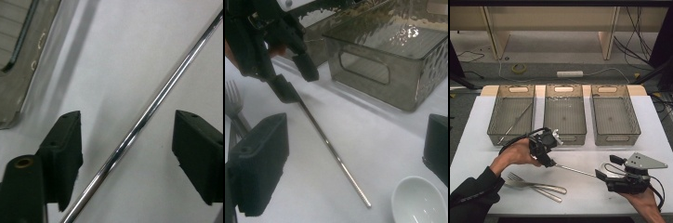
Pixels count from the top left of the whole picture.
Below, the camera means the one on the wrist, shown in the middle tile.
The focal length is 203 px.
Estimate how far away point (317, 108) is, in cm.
29.0
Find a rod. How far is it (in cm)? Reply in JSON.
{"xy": [332, 149], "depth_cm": 23.1}
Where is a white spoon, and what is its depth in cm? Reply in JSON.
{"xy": [418, 203], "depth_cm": 16.6}
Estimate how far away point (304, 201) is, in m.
0.193
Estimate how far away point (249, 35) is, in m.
0.204
